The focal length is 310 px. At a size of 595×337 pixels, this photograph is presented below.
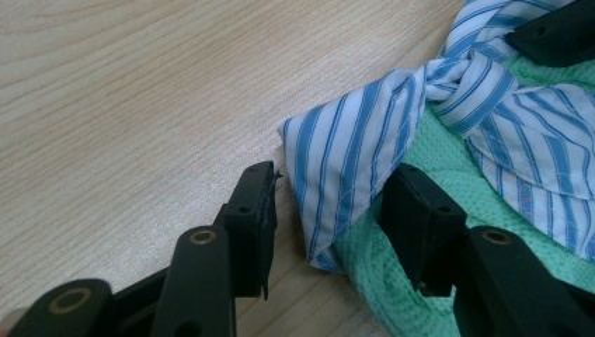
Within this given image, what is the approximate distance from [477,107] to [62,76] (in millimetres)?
146

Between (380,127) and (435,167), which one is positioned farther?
(435,167)

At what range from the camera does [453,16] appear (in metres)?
0.129

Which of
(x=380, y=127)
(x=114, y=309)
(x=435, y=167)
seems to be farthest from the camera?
(x=435, y=167)

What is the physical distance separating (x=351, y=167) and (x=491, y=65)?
0.062 metres

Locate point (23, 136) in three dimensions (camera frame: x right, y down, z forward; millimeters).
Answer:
(-97, -11, 106)

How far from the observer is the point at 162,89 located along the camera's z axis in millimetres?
113

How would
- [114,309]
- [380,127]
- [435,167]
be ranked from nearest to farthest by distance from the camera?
[114,309] < [380,127] < [435,167]

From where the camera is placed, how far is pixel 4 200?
0.103 metres

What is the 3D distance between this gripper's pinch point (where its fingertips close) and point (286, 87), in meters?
0.041

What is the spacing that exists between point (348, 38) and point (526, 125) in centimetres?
7.1

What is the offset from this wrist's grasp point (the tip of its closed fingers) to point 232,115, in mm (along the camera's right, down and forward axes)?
(-34, -27, 1)

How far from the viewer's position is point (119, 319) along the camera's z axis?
5.9cm

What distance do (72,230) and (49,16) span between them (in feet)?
0.264

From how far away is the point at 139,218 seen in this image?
10.6 centimetres

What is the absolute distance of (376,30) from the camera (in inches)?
4.90

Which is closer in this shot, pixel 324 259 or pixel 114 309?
pixel 114 309

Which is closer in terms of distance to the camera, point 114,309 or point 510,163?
point 114,309

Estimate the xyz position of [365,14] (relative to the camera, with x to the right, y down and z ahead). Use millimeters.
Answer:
(28, -63, 125)

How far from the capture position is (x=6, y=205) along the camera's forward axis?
103 mm

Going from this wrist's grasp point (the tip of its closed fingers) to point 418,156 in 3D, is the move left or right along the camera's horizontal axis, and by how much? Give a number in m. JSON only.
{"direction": "right", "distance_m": 0.033}

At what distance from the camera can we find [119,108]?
11.1 centimetres

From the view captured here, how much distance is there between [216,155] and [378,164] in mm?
58

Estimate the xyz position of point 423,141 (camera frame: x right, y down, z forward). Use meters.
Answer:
(0.043, -0.010, 0.105)

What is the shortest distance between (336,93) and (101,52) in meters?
0.090

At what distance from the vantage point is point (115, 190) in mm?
107

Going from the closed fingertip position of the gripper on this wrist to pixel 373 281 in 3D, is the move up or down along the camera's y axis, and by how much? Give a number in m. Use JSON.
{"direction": "down", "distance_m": 0.030}
